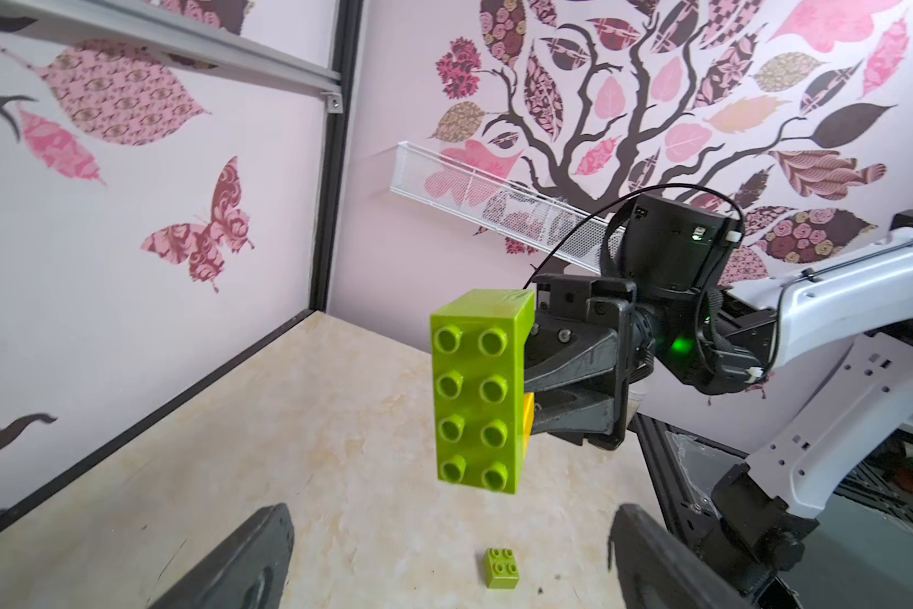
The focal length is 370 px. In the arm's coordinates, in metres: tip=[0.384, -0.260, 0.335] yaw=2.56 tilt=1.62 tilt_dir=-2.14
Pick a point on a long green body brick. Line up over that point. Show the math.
Long green body brick: at (482, 325)
Spot straight below the gripper: below the picture
Gap right in the picture ≈ 0.006 m
Gap up in the picture ≈ 0.047 m
Picture right, in the arm's axes = (cos(yaw), sin(yaw)) = (cos(2.56), sin(2.56)) = (-0.836, 0.549)
Picture up, in the arm's axes = (-sin(yaw), cos(yaw)) = (-0.549, -0.836)
Move = gap right × picture right + gap up × picture up = 0.006 × (-0.836, 0.549) + 0.047 × (-0.549, -0.836) = (-0.031, -0.036) m
Goal = tip + move = (0.384, -0.260) + (-0.031, -0.036) = (0.353, -0.296) m
Distance to move = √((-0.031)² + (-0.036)²) = 0.048 m
Lined up before the move (within 0.02 m)? 0.048 ≥ 0.02, so no
